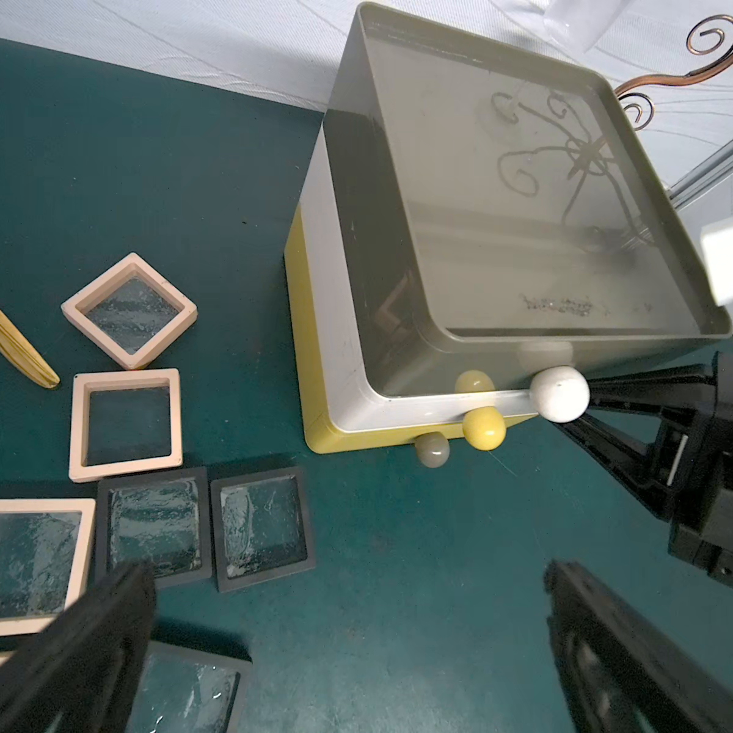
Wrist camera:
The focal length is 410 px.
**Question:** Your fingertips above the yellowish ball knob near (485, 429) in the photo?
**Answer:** No

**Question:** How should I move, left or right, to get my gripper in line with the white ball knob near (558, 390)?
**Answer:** Right

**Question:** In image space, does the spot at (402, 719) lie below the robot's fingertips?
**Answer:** Yes

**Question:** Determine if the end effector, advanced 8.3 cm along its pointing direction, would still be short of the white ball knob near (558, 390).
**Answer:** Yes

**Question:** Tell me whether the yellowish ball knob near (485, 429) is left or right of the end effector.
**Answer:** Right

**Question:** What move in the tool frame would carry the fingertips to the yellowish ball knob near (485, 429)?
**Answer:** Right by 8.5 cm, down by 6.7 cm, forward by 15.1 cm

